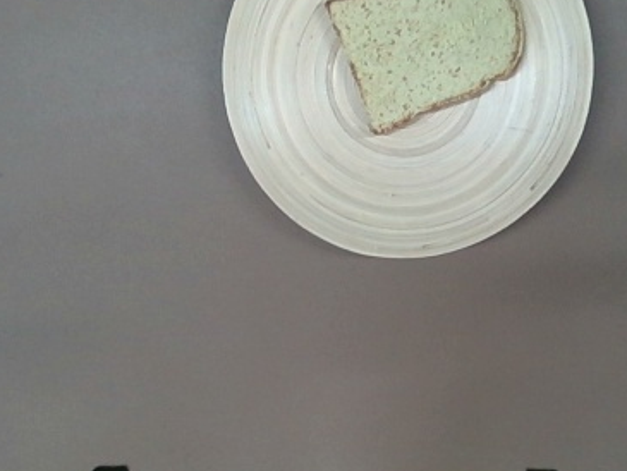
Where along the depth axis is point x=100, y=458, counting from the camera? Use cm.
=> 70.9 centimeters
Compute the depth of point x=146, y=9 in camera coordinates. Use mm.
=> 607 millimeters
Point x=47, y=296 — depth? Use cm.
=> 67.9 centimeters
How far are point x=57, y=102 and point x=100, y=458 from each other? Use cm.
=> 36.3 centimeters
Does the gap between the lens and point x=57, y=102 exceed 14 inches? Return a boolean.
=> True
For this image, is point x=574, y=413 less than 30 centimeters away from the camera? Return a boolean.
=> False
